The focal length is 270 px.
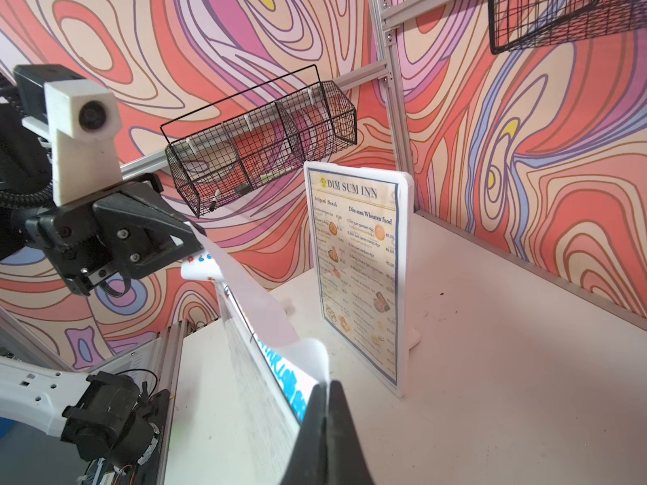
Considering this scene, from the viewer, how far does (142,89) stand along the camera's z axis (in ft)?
1.790

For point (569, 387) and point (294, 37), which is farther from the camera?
point (294, 37)

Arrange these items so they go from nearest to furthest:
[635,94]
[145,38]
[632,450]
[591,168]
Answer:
[632,450] < [635,94] < [591,168] < [145,38]

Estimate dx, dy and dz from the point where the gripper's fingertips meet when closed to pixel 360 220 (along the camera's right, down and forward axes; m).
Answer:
(0.048, -0.078, 0.277)

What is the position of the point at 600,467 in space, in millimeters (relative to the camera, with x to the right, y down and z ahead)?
(297, 224, 283)

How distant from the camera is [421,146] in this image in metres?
0.720

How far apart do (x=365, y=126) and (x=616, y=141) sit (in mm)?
494

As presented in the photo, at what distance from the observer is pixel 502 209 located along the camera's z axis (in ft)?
1.859

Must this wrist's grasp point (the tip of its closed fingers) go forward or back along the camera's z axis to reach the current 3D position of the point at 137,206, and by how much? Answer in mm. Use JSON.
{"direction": "forward", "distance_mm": 122}

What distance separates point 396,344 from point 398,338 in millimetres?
13

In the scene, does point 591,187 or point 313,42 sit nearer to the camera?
point 591,187

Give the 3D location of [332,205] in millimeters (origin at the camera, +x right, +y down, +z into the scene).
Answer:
(14, -54, 424)

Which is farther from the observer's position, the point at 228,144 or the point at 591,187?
the point at 228,144

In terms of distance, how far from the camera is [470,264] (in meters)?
0.573

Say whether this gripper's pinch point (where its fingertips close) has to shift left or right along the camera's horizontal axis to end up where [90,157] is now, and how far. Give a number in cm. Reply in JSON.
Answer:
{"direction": "left", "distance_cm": 18.1}

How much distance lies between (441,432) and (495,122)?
503 mm

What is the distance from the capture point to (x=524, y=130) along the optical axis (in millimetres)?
465

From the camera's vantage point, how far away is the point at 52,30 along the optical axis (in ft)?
1.568

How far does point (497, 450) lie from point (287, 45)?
755 mm

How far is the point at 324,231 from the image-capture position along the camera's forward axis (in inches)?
18.41

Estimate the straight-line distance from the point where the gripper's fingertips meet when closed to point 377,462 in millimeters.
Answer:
340

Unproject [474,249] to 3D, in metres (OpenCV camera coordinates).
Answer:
(0.341, 0.015, 0.605)

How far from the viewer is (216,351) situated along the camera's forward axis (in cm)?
61.3

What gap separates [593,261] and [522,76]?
30.7 cm

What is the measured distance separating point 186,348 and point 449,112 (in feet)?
2.595

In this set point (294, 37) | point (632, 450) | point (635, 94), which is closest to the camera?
point (632, 450)

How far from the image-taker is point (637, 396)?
1.042ft
